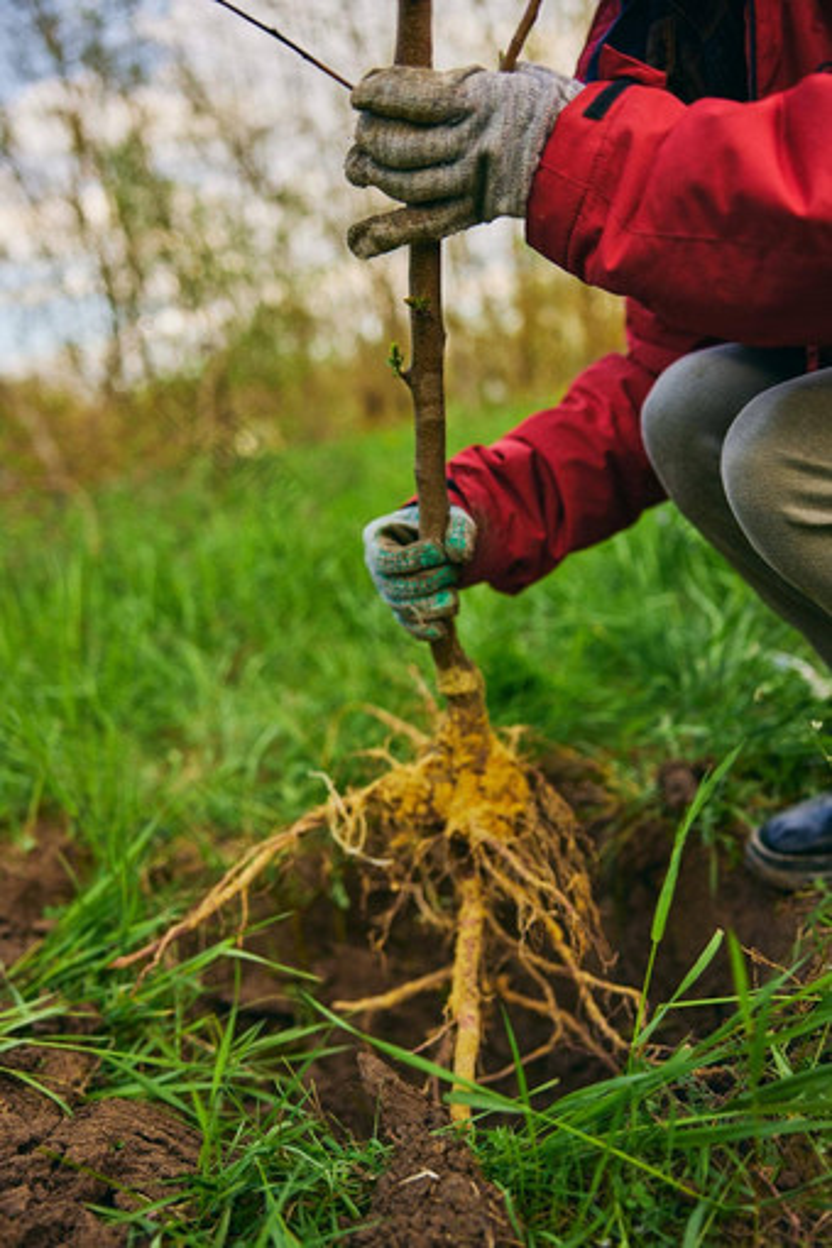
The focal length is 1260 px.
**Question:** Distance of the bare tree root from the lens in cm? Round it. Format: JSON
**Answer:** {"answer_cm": 97}

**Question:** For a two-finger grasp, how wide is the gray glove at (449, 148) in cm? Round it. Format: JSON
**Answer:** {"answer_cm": 11}

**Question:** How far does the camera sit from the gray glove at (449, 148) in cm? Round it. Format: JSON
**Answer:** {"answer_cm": 76}

